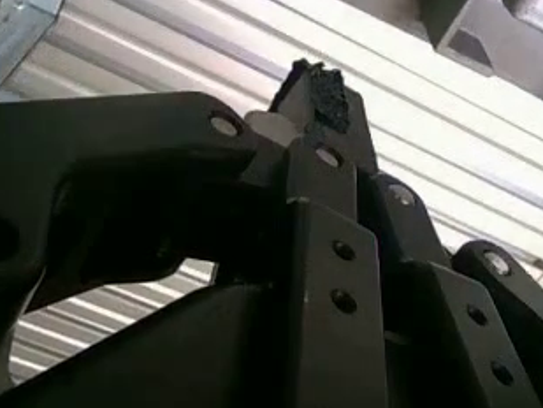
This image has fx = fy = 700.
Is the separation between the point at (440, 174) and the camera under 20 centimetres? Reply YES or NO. NO
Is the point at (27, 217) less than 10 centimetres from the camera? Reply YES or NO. YES
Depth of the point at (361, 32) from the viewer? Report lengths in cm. 36.1 centimetres from the camera.
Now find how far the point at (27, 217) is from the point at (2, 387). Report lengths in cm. About 1.7 centimetres apart.
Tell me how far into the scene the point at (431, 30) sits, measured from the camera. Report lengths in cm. The point at (431, 30) sits about 33.0 centimetres away.
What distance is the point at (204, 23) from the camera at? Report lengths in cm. Close to 36.1 centimetres.
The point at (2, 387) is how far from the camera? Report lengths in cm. Close to 7.0 centimetres.
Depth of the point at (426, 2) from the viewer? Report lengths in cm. Roughly 34.3 centimetres from the viewpoint.
